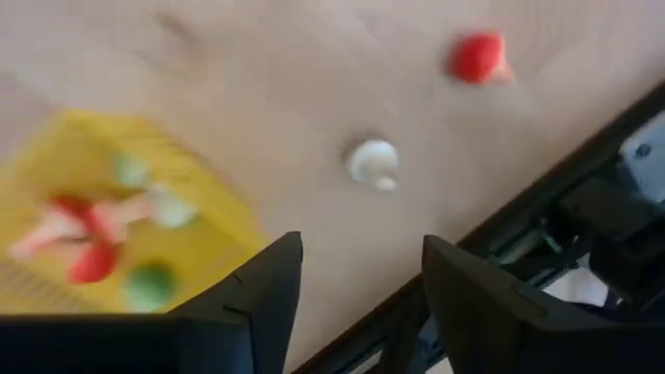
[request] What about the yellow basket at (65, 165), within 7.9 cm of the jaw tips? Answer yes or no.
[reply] No
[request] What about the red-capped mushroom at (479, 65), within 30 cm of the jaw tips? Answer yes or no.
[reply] Yes
